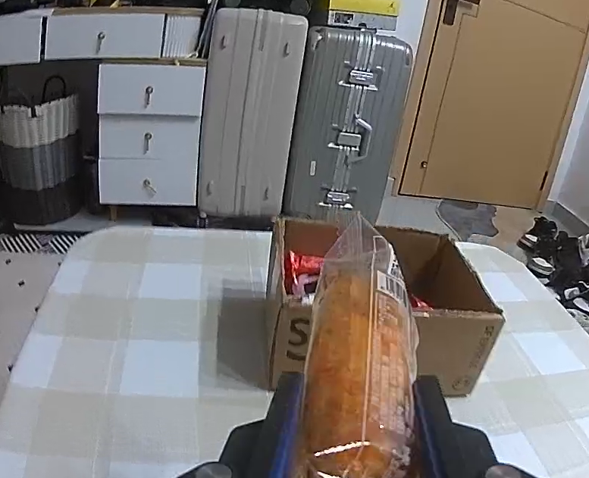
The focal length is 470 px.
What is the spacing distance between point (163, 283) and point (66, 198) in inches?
56.67

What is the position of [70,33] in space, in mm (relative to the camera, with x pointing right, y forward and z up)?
(-828, 1446, 741)

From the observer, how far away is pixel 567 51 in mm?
2541

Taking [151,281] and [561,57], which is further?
[561,57]

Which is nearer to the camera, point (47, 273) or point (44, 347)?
point (44, 347)

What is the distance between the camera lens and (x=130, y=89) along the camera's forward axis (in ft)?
5.232

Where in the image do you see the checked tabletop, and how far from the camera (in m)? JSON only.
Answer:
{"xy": [130, 338], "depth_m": 0.530}

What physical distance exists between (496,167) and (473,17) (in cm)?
100.3

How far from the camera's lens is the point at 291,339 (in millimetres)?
450

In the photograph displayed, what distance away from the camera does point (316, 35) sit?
63.07 inches

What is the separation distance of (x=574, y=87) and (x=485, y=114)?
77.2 centimetres

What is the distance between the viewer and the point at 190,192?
183.2cm

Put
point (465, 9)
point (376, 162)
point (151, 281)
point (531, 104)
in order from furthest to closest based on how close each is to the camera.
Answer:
point (531, 104), point (465, 9), point (376, 162), point (151, 281)

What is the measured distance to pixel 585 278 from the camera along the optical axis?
1.921 metres

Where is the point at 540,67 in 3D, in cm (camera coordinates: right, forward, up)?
(152.6, 256.7, 113.1)

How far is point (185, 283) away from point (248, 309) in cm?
10.3

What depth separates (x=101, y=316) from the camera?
1.834ft

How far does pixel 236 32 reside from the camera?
153.8 centimetres

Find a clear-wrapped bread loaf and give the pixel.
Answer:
[362,375]

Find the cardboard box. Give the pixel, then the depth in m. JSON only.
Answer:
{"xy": [455, 342], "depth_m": 0.450}
